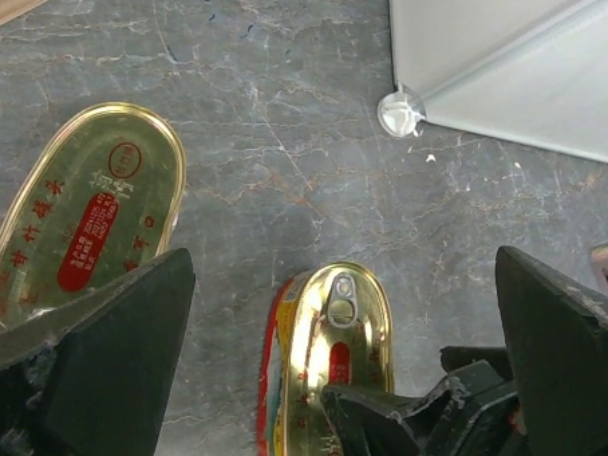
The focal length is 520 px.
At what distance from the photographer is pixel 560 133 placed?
18.13 inches

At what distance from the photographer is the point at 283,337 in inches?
12.19

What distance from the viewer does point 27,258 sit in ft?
0.82

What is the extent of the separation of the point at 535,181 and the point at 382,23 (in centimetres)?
21.4

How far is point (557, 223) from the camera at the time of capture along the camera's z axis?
0.50 meters

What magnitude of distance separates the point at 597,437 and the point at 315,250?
0.29m

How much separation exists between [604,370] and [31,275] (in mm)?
240

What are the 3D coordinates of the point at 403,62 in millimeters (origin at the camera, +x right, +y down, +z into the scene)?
(81, -135, 413)

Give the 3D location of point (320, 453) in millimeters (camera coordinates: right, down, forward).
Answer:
(10, 125, 298)

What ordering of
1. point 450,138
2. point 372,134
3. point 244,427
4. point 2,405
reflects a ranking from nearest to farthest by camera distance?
point 2,405
point 244,427
point 372,134
point 450,138

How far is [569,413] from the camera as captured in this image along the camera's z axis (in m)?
0.09

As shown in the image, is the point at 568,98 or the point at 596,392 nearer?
the point at 596,392

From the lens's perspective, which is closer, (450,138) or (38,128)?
(38,128)

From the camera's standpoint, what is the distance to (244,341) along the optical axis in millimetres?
331

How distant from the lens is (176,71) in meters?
0.34

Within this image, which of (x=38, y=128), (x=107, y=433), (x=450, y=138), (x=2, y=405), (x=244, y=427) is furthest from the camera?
(x=450, y=138)

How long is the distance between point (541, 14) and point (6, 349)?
31.6 centimetres

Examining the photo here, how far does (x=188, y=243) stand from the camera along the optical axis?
325 millimetres

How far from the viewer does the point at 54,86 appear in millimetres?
304

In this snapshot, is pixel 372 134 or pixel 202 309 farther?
pixel 372 134

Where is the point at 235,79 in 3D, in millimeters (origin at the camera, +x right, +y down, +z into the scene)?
(-47, -102, 359)

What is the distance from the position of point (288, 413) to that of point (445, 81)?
247 millimetres

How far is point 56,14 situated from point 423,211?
0.945 feet
